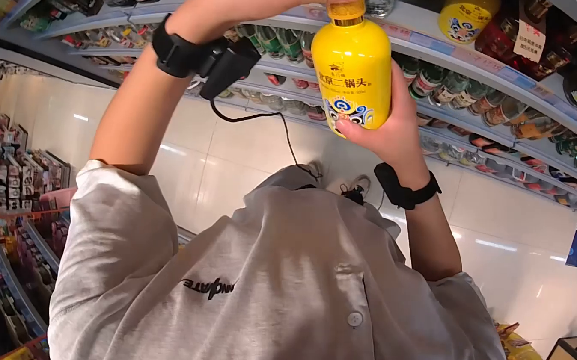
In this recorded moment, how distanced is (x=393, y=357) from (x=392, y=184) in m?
0.26

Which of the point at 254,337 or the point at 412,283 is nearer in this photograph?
the point at 254,337

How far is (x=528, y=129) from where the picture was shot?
0.55m

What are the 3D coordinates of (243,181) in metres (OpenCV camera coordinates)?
(-0.290, 0.010, 1.681)

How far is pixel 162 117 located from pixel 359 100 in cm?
20.8

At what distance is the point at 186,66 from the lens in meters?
0.20

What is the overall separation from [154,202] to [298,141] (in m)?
1.25

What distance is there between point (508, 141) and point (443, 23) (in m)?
0.57

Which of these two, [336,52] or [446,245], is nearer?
[336,52]

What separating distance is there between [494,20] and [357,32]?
31.8 centimetres

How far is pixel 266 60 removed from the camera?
0.81 meters

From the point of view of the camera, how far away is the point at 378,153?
0.977 ft

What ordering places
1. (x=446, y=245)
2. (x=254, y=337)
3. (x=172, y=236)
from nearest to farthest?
(x=254, y=337), (x=172, y=236), (x=446, y=245)

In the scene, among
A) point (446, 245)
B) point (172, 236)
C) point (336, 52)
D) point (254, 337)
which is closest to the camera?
point (254, 337)

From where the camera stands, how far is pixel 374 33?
22.1 centimetres

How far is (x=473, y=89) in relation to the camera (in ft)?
1.68

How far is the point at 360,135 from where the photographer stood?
0.940ft

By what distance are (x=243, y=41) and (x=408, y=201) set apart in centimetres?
28.9

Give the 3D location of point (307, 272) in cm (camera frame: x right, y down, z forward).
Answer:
(1.4, 7.4, 20.2)

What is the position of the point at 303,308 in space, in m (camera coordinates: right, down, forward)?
(0.009, 0.091, 0.171)

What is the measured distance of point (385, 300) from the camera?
0.629 ft

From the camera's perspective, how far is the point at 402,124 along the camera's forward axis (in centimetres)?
28.7

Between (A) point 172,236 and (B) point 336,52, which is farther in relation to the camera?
(A) point 172,236
